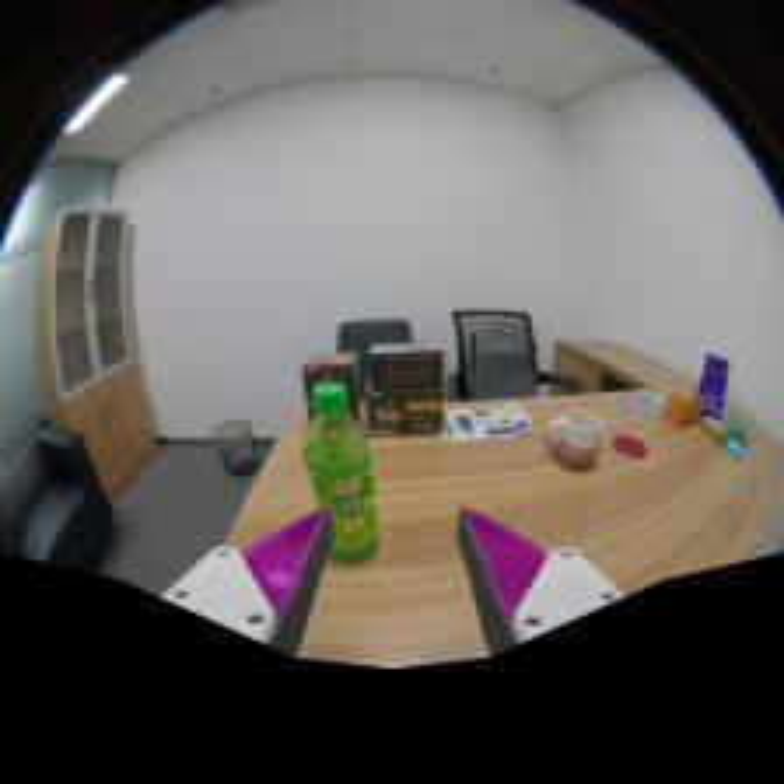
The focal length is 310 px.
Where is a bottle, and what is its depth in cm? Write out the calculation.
Location: (337, 446)
Edge pixels: (314, 475), (370, 469)
Apparent size = sqrt((370 - 314)^2 + (475 - 469)^2) = 56 px
Real size: about 5.3 cm
Distance = focal length * real size / apparent size = 310 * 5.3 / 56 = 29.3 cm
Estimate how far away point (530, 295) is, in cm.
171.0
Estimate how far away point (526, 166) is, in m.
1.408
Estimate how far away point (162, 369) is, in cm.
184.2
